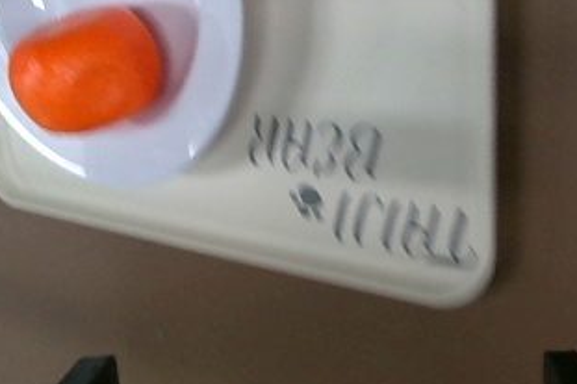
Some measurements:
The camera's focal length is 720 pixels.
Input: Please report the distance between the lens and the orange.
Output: approximately 35.2 cm
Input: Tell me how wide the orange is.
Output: approximately 7.3 cm
